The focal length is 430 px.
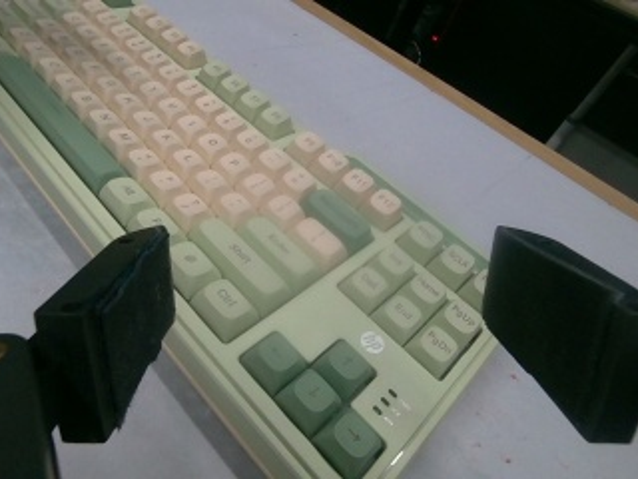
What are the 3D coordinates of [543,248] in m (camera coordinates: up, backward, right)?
(-0.002, -0.087, 0.043)

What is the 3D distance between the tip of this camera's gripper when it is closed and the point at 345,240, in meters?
0.10

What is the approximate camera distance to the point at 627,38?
98.6 centimetres

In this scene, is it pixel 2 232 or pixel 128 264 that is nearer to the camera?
pixel 128 264

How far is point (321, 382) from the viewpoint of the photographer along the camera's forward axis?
15.4 cm

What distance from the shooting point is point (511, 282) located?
0.305 ft

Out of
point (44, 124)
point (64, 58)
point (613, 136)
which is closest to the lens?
point (44, 124)

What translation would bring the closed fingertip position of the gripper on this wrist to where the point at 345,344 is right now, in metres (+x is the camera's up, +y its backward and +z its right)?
(-0.034, -0.057, 0.008)

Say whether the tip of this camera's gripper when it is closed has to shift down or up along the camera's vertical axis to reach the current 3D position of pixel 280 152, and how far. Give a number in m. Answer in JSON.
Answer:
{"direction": "up", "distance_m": 0.053}

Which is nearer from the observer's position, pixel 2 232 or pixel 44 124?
pixel 2 232

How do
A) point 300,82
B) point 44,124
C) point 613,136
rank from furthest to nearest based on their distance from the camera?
point 613,136
point 300,82
point 44,124

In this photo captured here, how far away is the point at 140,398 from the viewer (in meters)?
0.16

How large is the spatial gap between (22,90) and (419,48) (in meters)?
1.90

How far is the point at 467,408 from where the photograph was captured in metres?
0.20

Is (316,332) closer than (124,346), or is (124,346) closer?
(124,346)

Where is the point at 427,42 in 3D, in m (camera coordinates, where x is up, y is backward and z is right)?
(0.851, -1.899, 0.468)

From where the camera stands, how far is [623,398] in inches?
2.79

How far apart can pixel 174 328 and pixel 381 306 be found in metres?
0.09

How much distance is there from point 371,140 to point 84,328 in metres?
0.31

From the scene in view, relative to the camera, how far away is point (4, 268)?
175mm

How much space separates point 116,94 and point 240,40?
207mm

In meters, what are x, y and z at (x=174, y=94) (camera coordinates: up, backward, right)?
(0.087, -0.254, -0.087)

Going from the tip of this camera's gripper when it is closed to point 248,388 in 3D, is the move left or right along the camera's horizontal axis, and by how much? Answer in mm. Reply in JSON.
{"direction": "left", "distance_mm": 27}

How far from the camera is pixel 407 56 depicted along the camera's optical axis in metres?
1.89

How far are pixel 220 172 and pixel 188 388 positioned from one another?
107mm

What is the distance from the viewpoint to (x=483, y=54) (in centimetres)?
173.6

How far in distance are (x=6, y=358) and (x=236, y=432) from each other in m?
0.11
